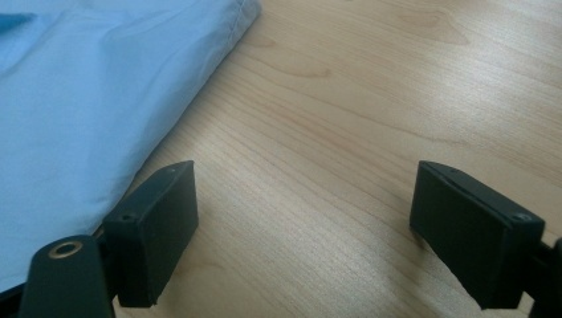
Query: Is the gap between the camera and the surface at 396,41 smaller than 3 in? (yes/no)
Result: No.
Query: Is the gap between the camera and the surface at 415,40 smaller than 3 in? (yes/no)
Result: No.
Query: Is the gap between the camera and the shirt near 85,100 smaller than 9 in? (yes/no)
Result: Yes.
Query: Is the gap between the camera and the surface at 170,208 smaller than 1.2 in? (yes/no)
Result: No.
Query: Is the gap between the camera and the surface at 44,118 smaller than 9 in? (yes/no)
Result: Yes.
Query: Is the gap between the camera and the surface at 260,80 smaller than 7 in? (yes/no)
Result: Yes.
